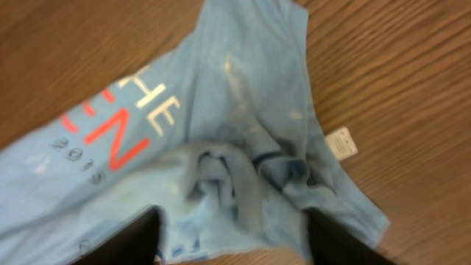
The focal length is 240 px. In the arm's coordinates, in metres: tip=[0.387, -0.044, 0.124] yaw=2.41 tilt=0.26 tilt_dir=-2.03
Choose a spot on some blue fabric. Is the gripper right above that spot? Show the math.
Blue fabric: pixel (210, 113)
Where the gripper would land: (244, 144)
Offset right in the picture ≈ -0.032 m
Offset up in the picture ≈ 0.028 m
Picture right, in the arm's axes = (cos(yaw), sin(yaw)) = (cos(2.41), sin(2.41)) = (-0.744, 0.668)
Picture up, in the arm's axes = (-sin(yaw), cos(yaw)) = (-0.668, -0.744)
Move = offset right × picture right + offset up × picture up = -0.032 × (-0.744, 0.668) + 0.028 × (-0.668, -0.744) = (0.005, -0.042) m
Target = tip + move = (0.387, -0.044) + (0.005, -0.042) = (0.392, -0.086) m
Distance to move = √(0.005² + (-0.042)²) = 0.042 m
Lined up (within 0.02 m)? 0.042 ≥ 0.02, so no
